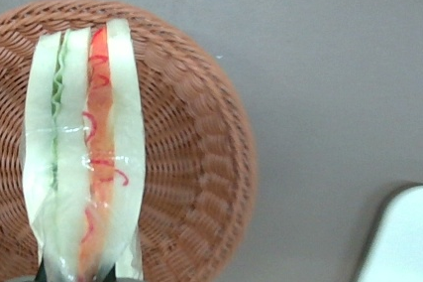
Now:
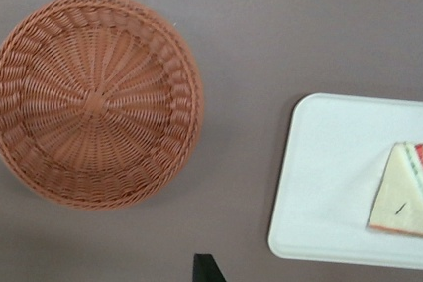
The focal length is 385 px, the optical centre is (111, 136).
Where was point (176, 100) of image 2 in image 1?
[209, 176]
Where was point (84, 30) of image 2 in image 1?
hidden
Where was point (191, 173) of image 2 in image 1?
[218, 277]
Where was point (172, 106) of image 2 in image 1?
[202, 183]
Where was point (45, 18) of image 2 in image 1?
[10, 32]
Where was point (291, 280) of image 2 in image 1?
out of view
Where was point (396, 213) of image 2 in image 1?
out of view
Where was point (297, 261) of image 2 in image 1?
out of view
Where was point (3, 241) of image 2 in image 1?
out of view
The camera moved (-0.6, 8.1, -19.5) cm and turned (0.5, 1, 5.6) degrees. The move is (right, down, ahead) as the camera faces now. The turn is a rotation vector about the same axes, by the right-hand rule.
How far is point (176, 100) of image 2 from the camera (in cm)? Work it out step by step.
Same point in image 1: (209, 176)
Lens distortion: small
Corrected for the turn = (209, 176) rotated by (-0.5, -1, -5.6) degrees = (206, 170)
Parallax in y = 170 - 100 = 70 px
Pixels from centre = 170 - 136 = 34 px
Depth = (focal length · move down - pixels from centre · move ahead) / parallax = (385 · 8.1 - 34 · (-19.5)) / 70 = (3118.5 - (-663)) / 70 = 3781.5 / 70 = 54.0 cm
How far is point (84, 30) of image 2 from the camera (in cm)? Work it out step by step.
Same point in image 1: hidden, so can't triangulate
Depth by eye ≈ 53.1 cm
